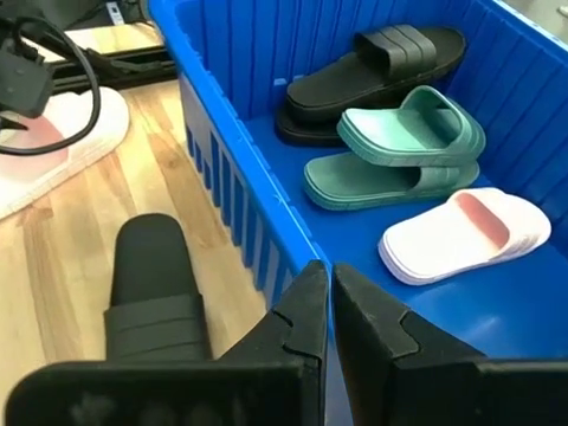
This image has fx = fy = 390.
- camera range to the pink slide at pixel (488, 226): 18 inches.
- the textured strap at pixel (393, 49) real width: 4 inches.
